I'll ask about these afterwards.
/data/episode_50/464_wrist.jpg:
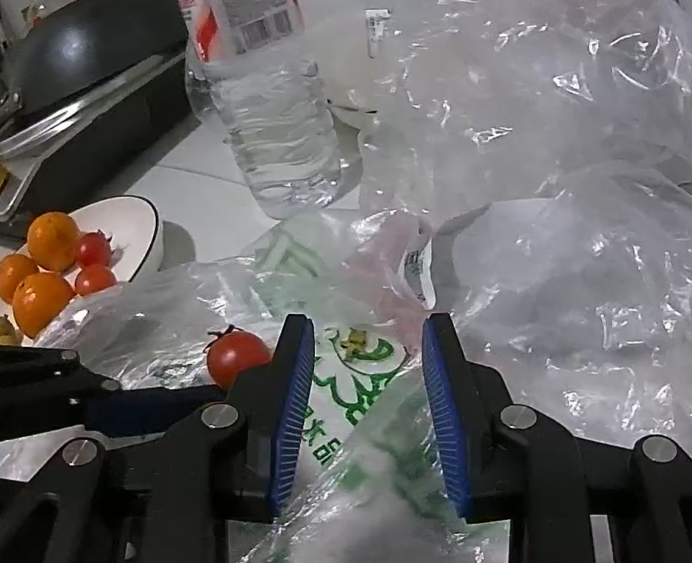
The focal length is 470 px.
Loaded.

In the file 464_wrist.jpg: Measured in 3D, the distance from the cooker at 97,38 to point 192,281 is 14.7 in.
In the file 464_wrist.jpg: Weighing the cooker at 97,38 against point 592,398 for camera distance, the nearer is point 592,398.
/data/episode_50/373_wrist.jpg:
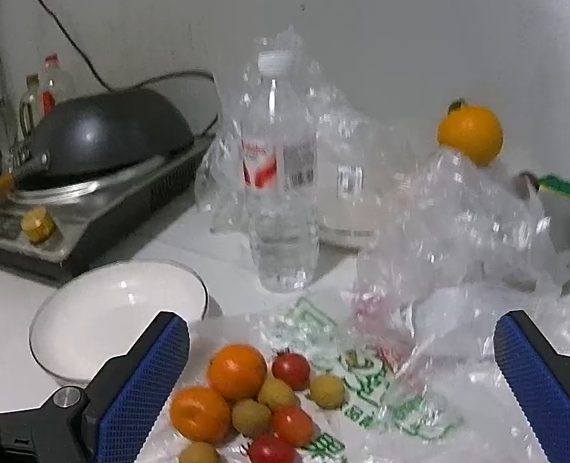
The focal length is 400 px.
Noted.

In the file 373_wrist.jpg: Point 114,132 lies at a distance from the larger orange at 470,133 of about 19.7 in.
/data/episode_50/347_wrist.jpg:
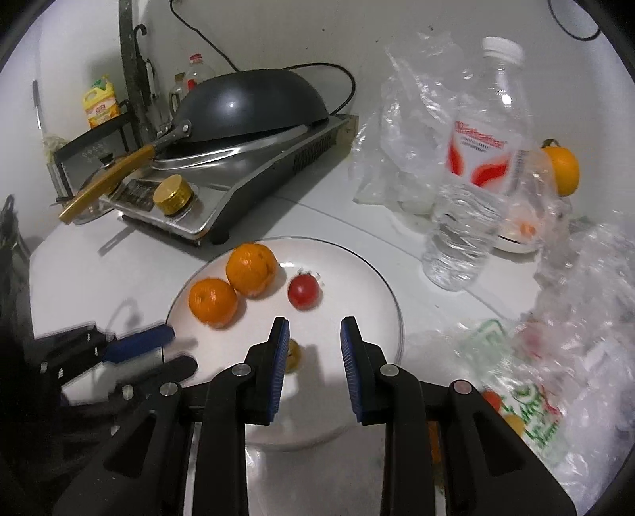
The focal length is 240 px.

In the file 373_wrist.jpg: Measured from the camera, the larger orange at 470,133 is 18.9 in away.
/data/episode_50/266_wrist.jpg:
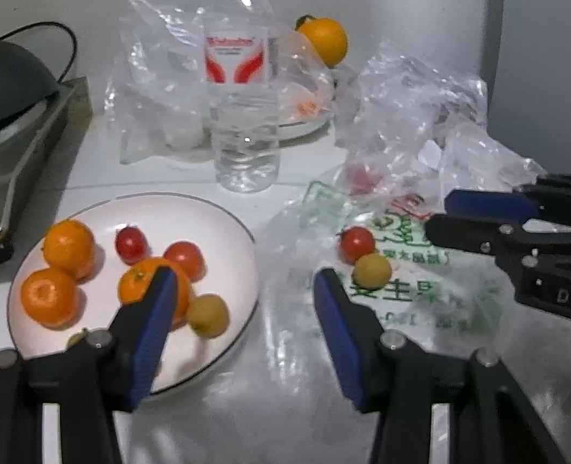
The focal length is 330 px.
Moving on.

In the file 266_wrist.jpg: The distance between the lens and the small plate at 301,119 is 14.7 in.
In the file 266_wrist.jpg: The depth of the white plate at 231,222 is 9.2 in.
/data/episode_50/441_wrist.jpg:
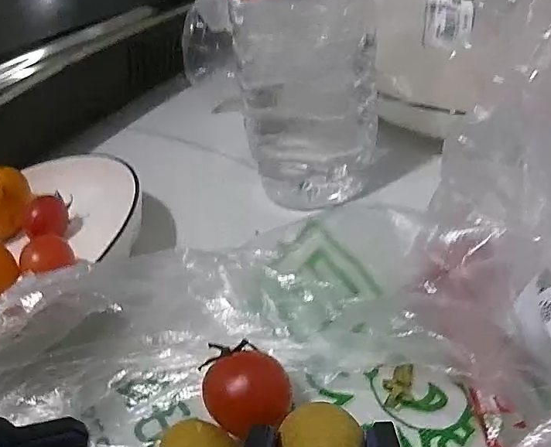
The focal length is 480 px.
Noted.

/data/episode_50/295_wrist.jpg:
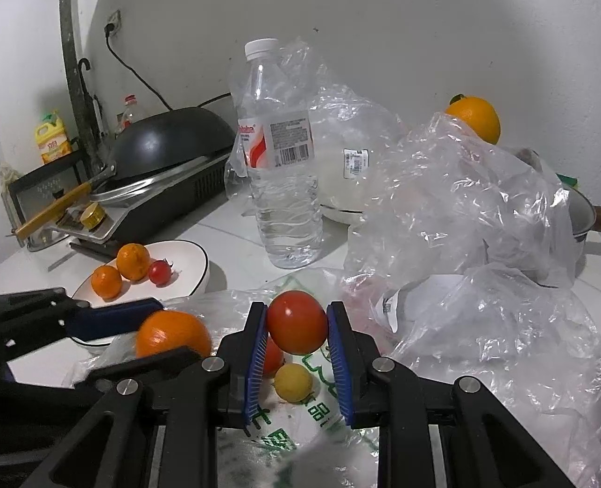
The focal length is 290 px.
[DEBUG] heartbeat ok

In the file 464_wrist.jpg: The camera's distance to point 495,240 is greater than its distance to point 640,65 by 2.2 in.
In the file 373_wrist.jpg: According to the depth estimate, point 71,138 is 20.1 in from the camera.
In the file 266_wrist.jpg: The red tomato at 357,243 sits 9.3 in from the camera.
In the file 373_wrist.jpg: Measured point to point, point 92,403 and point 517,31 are 26.3 in apart.
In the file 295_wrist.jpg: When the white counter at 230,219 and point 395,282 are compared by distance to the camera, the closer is point 395,282.
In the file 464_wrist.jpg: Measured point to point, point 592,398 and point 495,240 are 2.3 in apart.
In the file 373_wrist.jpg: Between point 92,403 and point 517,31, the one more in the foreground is point 92,403.
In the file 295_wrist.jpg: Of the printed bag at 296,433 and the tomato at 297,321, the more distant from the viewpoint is the printed bag.
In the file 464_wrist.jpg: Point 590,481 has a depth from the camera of 2.7 in.
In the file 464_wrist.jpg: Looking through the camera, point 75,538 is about 2.1 in away.
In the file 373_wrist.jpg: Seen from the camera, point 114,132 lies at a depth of 20.9 in.
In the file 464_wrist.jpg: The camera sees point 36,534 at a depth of 2.1 in.
